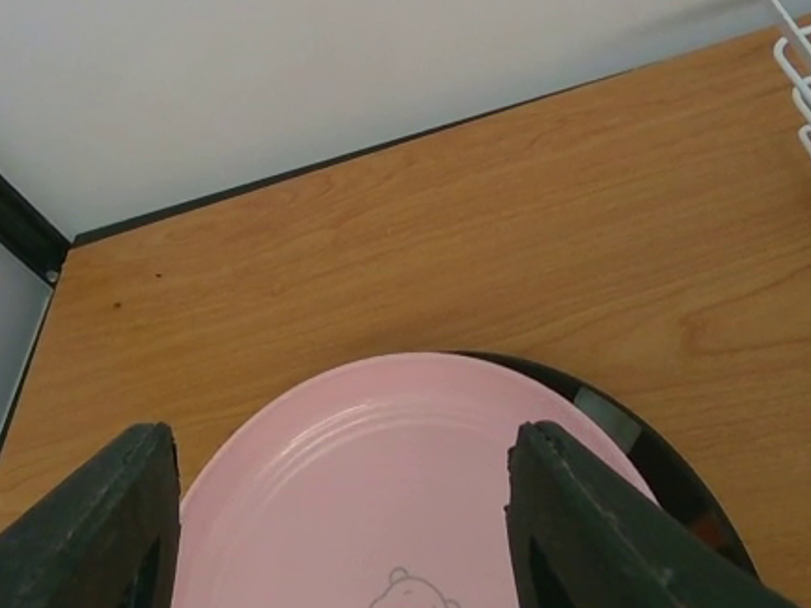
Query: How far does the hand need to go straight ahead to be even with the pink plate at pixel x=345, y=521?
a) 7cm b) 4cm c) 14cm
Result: c) 14cm
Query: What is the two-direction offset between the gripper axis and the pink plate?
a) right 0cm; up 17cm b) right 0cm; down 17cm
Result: b) right 0cm; down 17cm
